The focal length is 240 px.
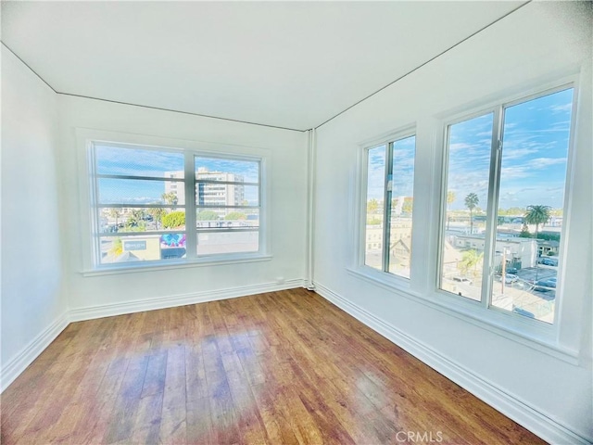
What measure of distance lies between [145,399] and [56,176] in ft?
8.08

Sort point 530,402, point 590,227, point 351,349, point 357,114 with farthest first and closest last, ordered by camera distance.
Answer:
point 357,114 > point 351,349 > point 530,402 > point 590,227

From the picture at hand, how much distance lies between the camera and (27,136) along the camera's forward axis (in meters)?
2.09

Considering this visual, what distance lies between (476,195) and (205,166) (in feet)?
10.3

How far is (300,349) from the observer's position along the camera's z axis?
2.24 metres

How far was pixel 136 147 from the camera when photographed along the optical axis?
296cm

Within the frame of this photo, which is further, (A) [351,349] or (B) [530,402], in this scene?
(A) [351,349]

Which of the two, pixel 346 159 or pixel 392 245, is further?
pixel 346 159

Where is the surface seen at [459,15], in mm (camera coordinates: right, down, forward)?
(1045, -1330, 1520)

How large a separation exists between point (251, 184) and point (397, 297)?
2.53 meters

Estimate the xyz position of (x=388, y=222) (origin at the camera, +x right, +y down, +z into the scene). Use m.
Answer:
(1.03, 0.01, 2.65)

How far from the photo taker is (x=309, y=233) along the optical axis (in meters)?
3.91

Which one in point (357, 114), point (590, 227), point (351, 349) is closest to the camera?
point (590, 227)

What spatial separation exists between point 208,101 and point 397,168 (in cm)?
228

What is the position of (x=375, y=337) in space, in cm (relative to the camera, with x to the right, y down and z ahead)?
(82, 120, 245)

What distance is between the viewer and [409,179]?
2.39 meters

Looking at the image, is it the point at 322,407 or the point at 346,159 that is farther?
the point at 346,159

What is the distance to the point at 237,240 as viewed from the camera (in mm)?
3617

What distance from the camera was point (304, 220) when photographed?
3.95 meters

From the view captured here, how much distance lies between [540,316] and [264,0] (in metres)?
2.60

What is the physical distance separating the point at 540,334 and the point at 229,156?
3595mm

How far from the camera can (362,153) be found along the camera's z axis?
2914 mm

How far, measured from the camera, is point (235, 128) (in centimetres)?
341
